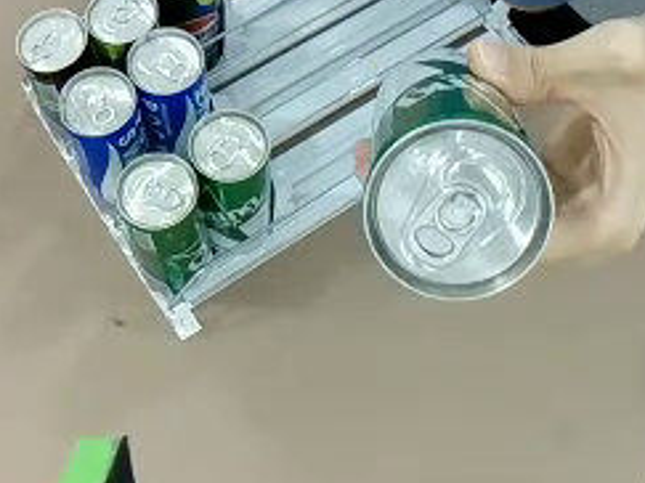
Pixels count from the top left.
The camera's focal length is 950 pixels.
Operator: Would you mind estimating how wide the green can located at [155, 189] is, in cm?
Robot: 4.5 cm
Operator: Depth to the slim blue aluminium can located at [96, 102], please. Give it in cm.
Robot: 59.9 cm
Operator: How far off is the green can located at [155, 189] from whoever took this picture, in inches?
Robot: 22.8 in
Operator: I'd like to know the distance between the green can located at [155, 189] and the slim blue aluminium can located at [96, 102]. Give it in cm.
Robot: 7.5 cm
